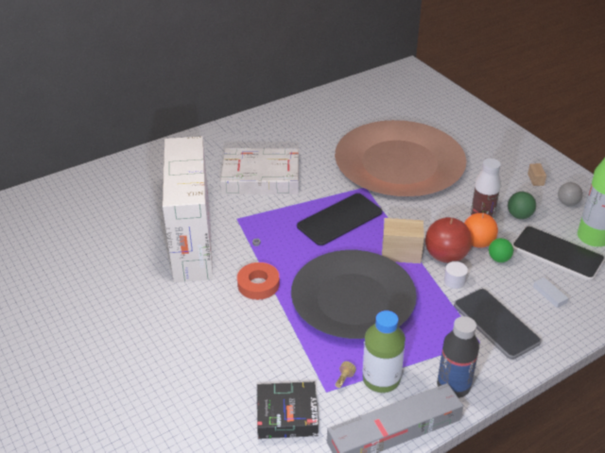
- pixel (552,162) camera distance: 161 centimeters.
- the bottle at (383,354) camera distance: 111 centimeters.
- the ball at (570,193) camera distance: 147 centimeters.
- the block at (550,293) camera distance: 131 centimeters.
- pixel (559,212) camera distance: 149 centimeters.
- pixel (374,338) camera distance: 112 centimeters.
